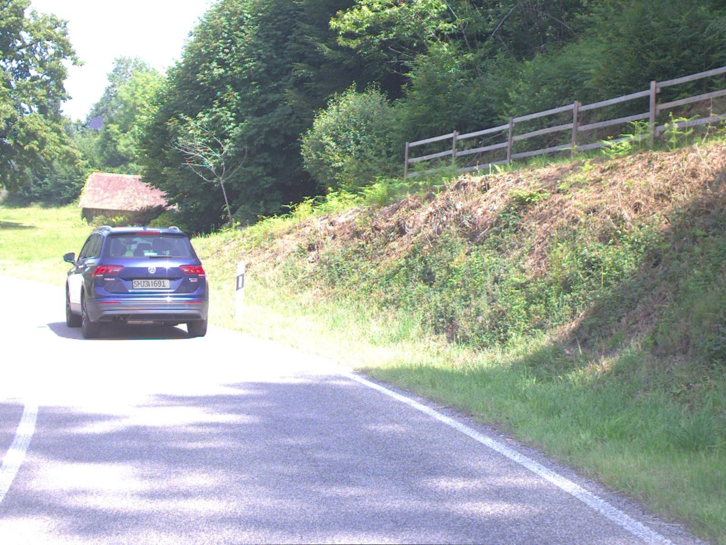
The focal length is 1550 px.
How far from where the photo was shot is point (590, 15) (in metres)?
40.0

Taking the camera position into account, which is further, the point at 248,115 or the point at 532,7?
the point at 248,115

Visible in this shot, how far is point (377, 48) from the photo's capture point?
1832 inches

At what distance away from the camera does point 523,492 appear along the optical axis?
9.25 metres

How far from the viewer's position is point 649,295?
1768cm

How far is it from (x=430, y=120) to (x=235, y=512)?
108ft

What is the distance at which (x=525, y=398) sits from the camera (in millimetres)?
13734

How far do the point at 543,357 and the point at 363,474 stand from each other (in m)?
8.74

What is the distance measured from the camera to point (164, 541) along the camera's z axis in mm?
7802

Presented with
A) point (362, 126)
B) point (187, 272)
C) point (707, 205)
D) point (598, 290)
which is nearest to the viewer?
point (707, 205)

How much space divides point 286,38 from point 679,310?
126ft

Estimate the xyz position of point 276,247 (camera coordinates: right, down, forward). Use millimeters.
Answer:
(-2035, -573, 36457)

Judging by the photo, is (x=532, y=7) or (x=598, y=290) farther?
(x=532, y=7)

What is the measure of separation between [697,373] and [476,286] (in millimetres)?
9940

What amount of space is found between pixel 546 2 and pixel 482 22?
7.74ft

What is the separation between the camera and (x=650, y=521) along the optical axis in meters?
8.33

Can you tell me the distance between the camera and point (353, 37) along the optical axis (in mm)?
46302

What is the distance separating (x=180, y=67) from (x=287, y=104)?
18.2 ft

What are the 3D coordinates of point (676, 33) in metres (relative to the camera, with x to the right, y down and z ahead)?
(6.16, -4.66, 30.52)

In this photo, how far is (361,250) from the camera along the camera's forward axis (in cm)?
3203

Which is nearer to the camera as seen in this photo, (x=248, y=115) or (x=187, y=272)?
(x=187, y=272)

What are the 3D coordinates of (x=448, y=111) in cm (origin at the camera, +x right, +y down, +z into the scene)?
(225, -417, 4069)

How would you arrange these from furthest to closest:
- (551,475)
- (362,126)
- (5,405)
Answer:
1. (362,126)
2. (5,405)
3. (551,475)
